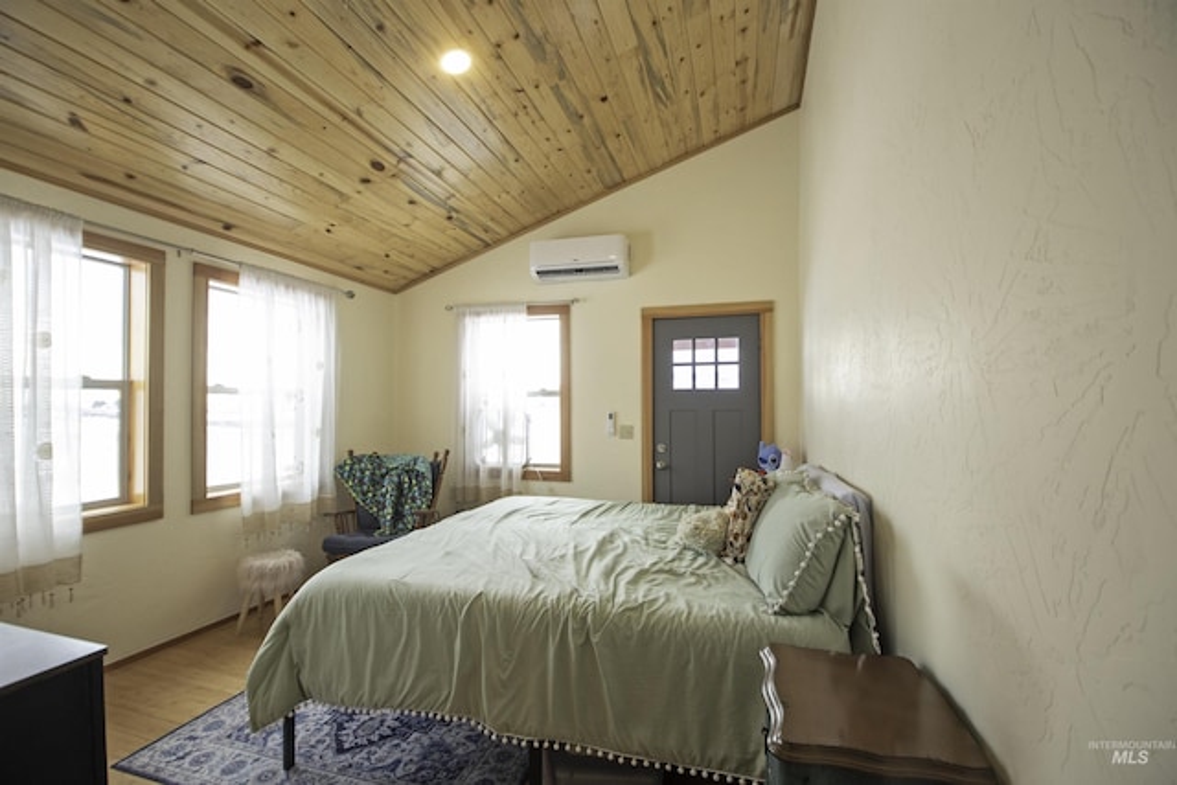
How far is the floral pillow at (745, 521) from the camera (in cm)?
201.4
